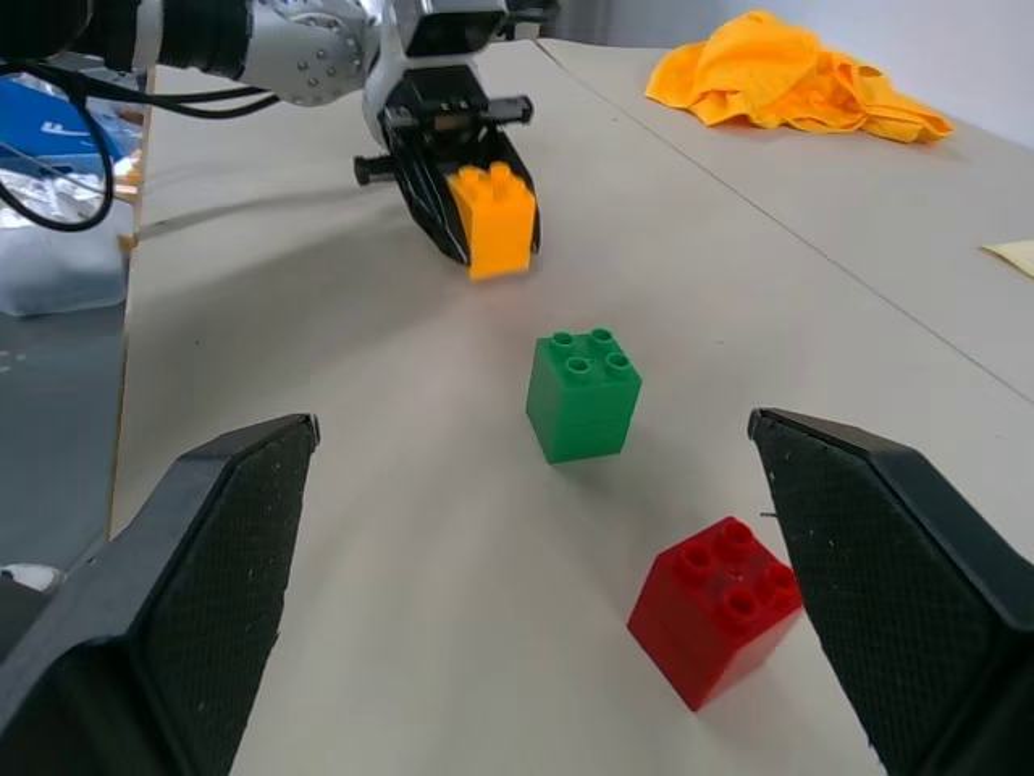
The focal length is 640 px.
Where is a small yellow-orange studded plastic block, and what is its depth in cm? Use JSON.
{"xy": [493, 201], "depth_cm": 30.6}
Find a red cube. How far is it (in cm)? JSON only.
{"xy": [719, 602], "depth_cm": 16.0}
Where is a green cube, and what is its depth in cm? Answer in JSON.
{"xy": [584, 392], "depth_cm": 22.4}
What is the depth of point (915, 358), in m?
0.32
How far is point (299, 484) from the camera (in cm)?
9.5
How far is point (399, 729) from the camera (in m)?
0.16
